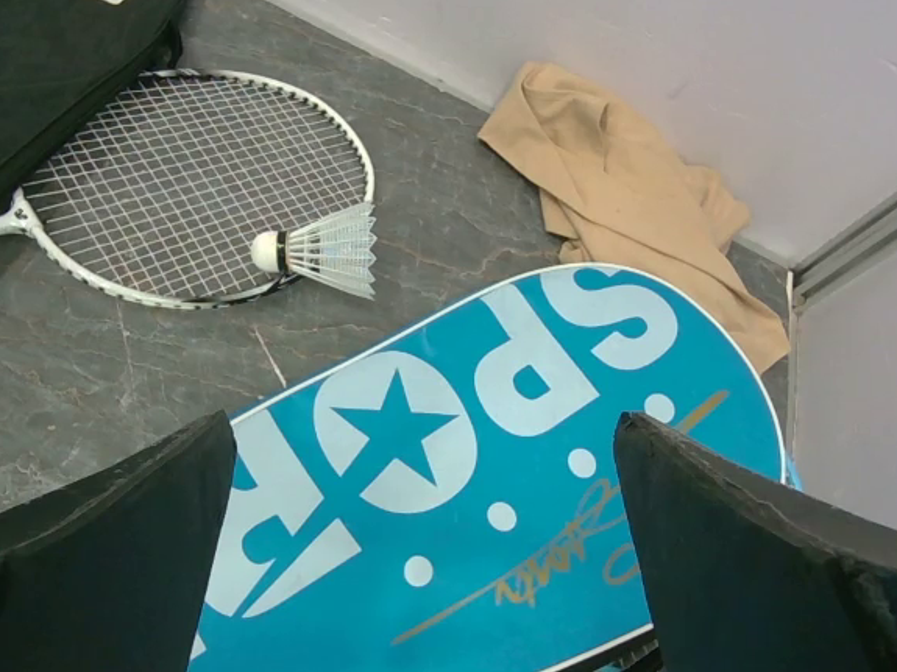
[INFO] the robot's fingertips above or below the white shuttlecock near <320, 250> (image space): below
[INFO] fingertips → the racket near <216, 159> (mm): 388
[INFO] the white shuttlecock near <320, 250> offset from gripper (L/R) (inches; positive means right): -2.6
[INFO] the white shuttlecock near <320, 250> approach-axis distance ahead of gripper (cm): 23.1
